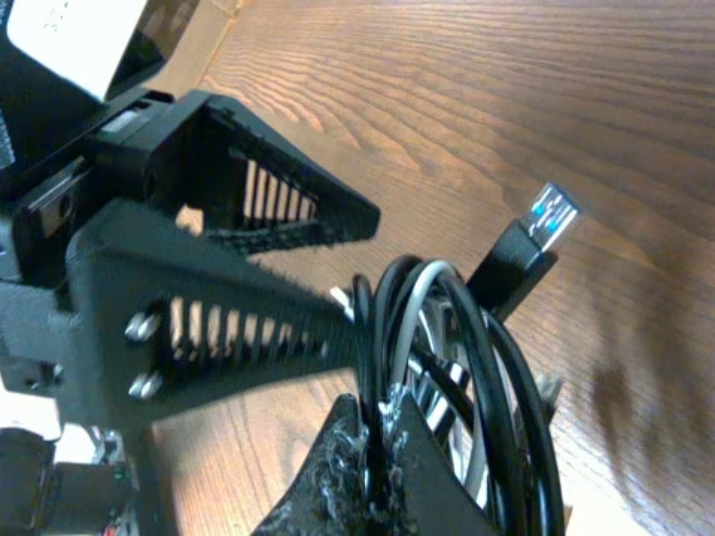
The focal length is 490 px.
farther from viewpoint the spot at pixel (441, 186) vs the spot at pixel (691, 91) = the spot at pixel (441, 186)
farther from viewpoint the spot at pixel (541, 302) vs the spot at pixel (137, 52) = the spot at pixel (541, 302)
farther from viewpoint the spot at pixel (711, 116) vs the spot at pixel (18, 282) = the spot at pixel (711, 116)
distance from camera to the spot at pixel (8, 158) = 12.1 cm
